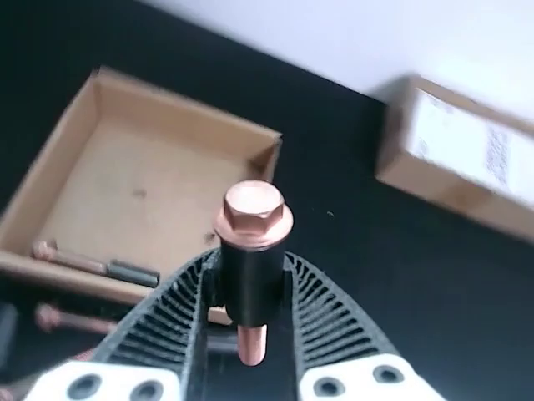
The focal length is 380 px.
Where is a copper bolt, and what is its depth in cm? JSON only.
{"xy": [51, 317], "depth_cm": 24.7}
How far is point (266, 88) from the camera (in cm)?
40.7
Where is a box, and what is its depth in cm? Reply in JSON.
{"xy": [459, 154], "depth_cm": 35.9}
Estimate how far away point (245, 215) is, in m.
0.100
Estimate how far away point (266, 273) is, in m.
0.112
